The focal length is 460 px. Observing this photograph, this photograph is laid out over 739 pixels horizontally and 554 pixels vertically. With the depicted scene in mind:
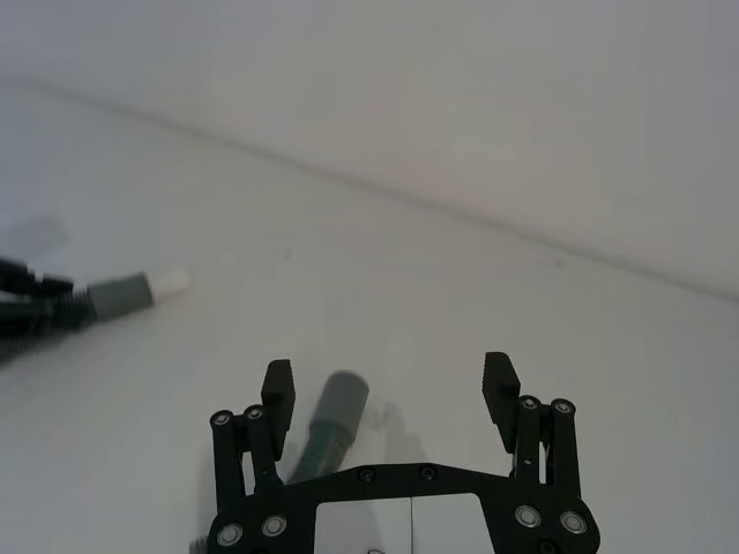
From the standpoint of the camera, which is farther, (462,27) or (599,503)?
(462,27)

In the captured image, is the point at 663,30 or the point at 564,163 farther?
the point at 564,163

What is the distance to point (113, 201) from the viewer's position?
411 millimetres

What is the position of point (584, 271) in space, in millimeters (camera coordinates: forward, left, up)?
(446, -210, 5)

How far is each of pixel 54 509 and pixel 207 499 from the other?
0.076 m

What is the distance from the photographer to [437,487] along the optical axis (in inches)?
4.36

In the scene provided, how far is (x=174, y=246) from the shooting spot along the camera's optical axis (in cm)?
38.3

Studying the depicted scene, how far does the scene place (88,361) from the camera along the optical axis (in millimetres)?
297

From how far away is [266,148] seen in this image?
53.0cm

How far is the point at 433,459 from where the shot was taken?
11.31 inches

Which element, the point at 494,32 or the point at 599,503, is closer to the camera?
the point at 599,503

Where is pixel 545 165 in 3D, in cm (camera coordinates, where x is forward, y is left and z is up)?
(47.2, -18.1, 11.7)

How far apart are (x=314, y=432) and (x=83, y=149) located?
401mm

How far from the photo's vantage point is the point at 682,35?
371 millimetres

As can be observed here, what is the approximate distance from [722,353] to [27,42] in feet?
2.676

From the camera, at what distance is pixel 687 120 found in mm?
410

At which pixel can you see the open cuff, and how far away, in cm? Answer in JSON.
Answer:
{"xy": [341, 398], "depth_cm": 26.8}

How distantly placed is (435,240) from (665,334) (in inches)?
8.79
